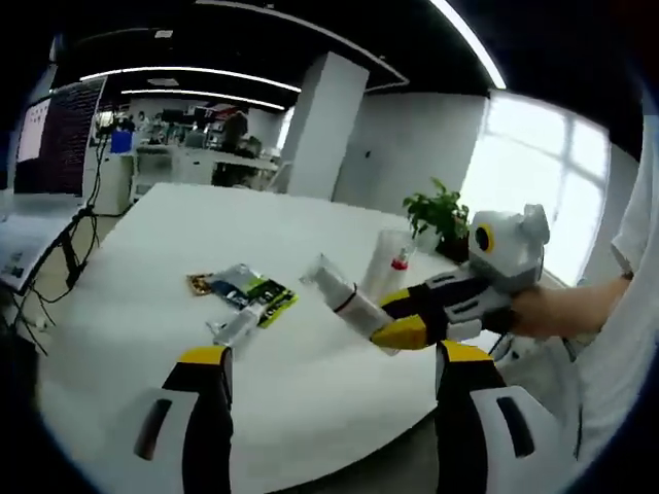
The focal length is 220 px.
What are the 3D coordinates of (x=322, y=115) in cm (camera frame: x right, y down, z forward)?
(-15.3, -180.0, 261.8)

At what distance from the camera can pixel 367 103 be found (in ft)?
11.586

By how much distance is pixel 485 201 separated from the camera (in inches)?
80.79

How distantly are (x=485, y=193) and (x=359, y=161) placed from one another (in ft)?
7.518

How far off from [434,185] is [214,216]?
267.4 cm

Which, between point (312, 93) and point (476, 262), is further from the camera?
point (312, 93)

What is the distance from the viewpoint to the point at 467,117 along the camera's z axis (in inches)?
81.32

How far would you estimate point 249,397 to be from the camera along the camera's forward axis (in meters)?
0.207

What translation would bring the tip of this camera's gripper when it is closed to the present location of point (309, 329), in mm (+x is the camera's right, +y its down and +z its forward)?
(-40, 93, 232)

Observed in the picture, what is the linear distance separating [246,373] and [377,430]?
19.0 cm

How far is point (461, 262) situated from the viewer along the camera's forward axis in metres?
1.012

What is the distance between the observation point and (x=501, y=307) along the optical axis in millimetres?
145

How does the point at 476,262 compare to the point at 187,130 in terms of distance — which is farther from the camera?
the point at 187,130

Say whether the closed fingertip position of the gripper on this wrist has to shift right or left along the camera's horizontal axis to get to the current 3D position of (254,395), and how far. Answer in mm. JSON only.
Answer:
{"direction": "left", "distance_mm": 96}

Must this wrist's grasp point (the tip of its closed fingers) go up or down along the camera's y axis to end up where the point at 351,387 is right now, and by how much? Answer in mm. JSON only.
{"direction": "down", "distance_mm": 153}

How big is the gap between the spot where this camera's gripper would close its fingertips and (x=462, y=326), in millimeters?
114

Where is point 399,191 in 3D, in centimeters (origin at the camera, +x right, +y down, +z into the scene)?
(95.7, -80.4, 304.6)

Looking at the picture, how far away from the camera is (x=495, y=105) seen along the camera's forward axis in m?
1.721

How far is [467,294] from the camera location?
0.574 feet

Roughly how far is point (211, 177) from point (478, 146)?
313.2 cm

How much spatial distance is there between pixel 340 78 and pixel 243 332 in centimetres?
329.1

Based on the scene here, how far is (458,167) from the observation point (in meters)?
2.277

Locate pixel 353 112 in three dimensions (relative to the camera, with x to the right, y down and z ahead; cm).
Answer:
(29.2, -197.9, 278.4)

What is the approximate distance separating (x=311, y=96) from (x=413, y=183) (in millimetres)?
1888

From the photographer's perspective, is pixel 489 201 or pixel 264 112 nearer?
pixel 489 201

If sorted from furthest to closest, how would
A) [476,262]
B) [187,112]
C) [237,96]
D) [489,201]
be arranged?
[237,96] > [187,112] > [489,201] > [476,262]

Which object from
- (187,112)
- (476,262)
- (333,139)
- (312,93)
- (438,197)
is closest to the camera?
(476,262)
